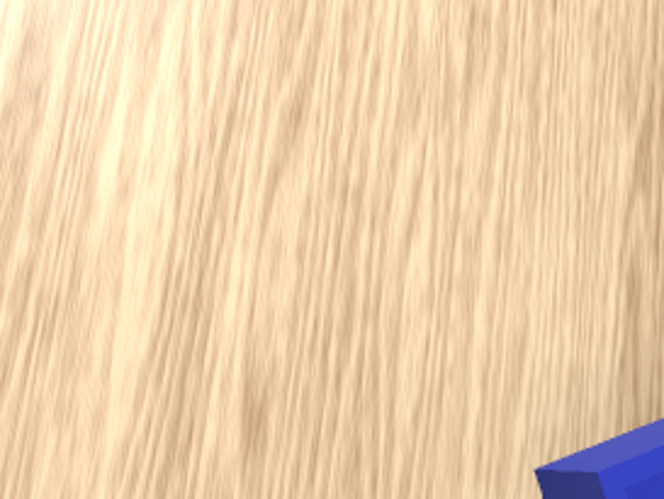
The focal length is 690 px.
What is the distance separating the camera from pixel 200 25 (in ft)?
0.67

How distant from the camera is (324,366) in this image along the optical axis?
0.617 ft

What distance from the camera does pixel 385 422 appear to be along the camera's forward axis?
0.19 m

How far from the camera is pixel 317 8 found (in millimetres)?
218

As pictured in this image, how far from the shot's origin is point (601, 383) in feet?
0.72

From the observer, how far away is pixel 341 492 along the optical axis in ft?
0.59

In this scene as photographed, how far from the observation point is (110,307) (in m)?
0.17
